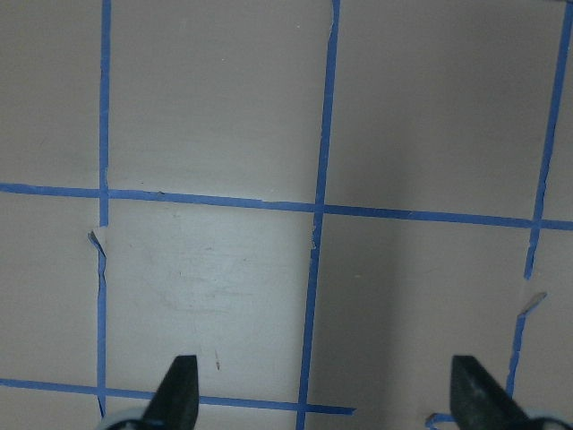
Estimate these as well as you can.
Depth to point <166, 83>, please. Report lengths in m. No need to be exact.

0.45m

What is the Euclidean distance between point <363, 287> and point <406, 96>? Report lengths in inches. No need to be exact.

8in

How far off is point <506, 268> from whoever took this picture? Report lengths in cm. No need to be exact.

47cm

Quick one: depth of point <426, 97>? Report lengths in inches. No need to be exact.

17in

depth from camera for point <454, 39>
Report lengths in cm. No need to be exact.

43cm

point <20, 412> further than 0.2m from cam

yes

